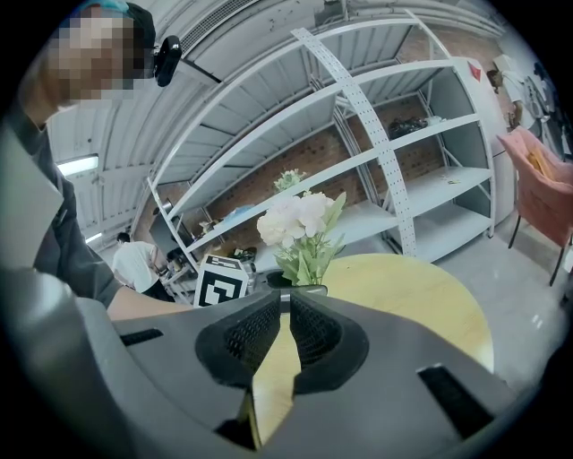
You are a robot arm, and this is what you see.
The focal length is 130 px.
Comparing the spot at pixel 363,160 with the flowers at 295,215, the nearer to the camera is the flowers at 295,215.
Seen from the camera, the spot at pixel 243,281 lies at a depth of 154 millimetres.
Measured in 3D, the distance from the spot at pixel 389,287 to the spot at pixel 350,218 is 879 millimetres.
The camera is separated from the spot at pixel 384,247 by 1163 millimetres.
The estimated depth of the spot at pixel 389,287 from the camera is 274 millimetres.
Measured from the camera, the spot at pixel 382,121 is 962 millimetres away.
